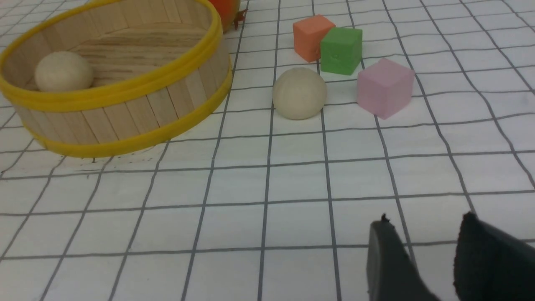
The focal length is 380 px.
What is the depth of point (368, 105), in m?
0.344
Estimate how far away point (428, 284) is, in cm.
22.4
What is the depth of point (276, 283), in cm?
23.8
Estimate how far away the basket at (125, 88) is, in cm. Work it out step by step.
Real size: about 20.1 cm
Edges: (10, 101), (227, 47)
Apparent size = sqrt((227 - 10)^2 + (101 - 47)^2) = 224 px
Depth = focal length * real size / apparent size = 380 * 20.1 / 224 = 34.1 cm
